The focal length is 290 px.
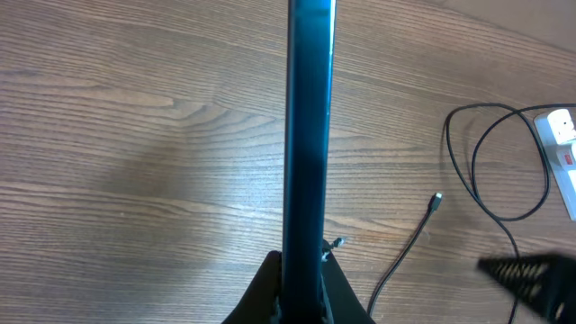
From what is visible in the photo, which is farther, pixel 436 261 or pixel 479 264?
pixel 436 261

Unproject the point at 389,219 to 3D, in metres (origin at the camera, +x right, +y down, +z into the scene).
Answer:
(0.148, 0.084, 0.430)

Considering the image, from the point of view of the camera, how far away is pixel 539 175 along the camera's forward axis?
0.524 meters

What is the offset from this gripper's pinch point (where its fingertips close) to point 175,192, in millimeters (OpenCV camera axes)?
(-135, 2, 257)

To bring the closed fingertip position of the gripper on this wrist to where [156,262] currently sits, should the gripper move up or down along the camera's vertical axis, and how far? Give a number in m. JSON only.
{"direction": "down", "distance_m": 0.083}

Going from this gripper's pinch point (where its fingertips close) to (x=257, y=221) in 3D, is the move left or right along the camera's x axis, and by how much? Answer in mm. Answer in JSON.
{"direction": "left", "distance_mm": 39}

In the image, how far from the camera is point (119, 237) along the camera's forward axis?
0.330 metres

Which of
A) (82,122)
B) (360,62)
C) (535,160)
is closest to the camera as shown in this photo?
(82,122)

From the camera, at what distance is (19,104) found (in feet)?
1.040

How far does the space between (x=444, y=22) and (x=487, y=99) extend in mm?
153

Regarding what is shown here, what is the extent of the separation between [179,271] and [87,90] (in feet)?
0.778

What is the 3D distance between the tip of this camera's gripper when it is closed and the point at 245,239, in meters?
0.287

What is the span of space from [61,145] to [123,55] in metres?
0.127

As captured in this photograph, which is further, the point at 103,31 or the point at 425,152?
the point at 425,152

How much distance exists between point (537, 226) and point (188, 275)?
58.2 cm

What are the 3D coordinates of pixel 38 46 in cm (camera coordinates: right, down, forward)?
(-28.4, -13.1, 32.8)

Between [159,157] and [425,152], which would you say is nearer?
[159,157]

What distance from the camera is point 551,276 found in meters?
0.268

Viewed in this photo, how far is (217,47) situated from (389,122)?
0.892 feet

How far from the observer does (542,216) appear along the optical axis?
51.6 centimetres

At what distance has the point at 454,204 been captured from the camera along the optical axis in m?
0.466

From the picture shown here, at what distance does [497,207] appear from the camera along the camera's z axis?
0.489m

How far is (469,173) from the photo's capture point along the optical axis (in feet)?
1.578

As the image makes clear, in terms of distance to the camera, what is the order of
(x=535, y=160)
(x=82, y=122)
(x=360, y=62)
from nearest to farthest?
1. (x=82, y=122)
2. (x=360, y=62)
3. (x=535, y=160)

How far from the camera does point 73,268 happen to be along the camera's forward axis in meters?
0.315

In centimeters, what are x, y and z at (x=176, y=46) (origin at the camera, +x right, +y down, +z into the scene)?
(-14.3, -14.8, 37.1)

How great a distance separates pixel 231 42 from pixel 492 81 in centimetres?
45.9
